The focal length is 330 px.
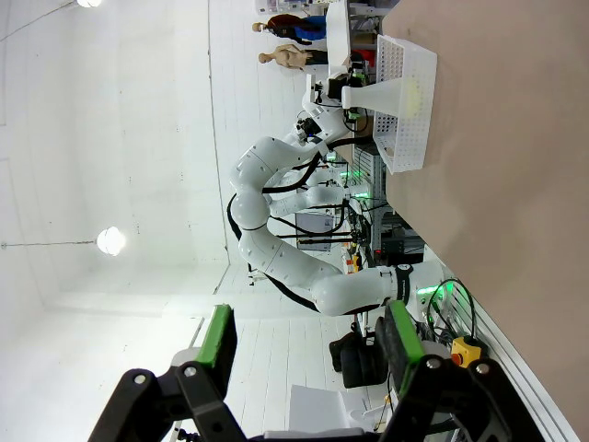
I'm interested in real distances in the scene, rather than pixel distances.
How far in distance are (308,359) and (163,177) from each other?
10.759 feet

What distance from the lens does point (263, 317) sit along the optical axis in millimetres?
3844

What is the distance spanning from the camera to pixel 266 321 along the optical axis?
3.773 meters

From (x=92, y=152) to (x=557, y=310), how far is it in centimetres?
540.3

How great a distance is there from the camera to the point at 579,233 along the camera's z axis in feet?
0.826

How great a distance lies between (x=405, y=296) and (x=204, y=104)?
14.041 ft

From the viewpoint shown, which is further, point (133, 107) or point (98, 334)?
point (133, 107)

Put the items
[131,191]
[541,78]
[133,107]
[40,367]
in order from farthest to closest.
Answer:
[131,191], [133,107], [40,367], [541,78]

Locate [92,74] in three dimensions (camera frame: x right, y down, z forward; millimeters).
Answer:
(-3061, -2243, 3929)

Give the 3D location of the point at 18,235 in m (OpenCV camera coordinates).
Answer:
(-3.647, 0.140, 3.245)

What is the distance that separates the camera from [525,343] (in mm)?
339

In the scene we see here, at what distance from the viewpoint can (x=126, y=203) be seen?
182.37 inches

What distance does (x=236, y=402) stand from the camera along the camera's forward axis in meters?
2.587

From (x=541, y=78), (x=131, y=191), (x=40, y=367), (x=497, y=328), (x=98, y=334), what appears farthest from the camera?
(x=131, y=191)

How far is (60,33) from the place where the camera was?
3.439m

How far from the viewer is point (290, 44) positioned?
167.84 inches

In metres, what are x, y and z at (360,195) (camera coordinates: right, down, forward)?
(0.385, -0.178, 2.014)

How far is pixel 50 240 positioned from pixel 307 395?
4383 mm

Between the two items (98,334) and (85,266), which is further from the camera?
(85,266)

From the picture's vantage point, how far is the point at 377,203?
1.943 m

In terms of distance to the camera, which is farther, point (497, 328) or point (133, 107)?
point (133, 107)

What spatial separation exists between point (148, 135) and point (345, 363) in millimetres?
3976

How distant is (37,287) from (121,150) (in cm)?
235.7
